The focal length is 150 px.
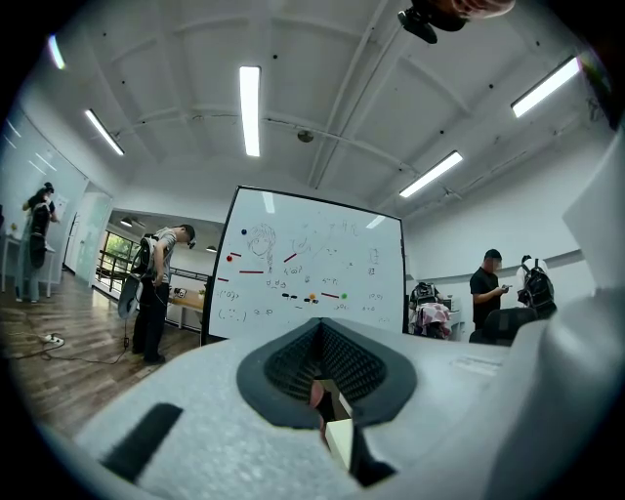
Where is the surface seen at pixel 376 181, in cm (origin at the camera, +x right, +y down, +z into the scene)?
(140.7, -154.9, 311.3)

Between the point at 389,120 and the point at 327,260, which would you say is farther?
the point at 389,120

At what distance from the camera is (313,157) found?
9.100 ft

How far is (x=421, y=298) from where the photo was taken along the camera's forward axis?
2.15 m

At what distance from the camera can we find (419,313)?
37.50 inches

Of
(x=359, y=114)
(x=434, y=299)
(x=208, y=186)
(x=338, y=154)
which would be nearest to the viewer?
(x=359, y=114)

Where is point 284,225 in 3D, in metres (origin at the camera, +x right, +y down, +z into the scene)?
(-0.189, -0.136, 0.873)

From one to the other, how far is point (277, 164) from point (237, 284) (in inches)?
124.08

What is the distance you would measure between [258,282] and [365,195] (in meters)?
3.70

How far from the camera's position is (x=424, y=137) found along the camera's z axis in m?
1.78

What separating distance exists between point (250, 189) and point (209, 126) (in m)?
2.89

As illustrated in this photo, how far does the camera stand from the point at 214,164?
9.533 feet

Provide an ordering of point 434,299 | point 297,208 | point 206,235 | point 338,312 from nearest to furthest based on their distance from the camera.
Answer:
point 338,312, point 297,208, point 434,299, point 206,235

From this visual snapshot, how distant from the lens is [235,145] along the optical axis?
8.313 feet

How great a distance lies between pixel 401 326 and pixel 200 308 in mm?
2052

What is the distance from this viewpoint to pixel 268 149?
2.64m

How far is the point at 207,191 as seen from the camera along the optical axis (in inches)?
109.14

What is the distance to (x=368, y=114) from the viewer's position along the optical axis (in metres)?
1.72

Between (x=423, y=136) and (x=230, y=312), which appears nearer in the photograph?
(x=230, y=312)

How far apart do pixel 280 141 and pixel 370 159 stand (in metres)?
1.79

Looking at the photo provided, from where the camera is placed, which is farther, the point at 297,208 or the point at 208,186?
the point at 208,186

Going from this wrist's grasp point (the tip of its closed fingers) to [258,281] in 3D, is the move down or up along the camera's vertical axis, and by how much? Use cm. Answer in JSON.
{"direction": "down", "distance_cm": 13.4}

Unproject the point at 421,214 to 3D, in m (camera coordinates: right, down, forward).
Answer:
(2.912, -0.919, 3.510)

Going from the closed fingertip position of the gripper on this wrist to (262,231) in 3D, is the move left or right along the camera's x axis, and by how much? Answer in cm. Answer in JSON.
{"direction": "left", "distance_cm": 32.4}

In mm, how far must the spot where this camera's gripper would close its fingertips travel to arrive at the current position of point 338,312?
780

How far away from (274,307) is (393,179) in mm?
3458

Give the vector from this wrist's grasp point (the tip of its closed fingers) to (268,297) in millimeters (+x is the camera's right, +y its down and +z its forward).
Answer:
(-267, 217, 643)
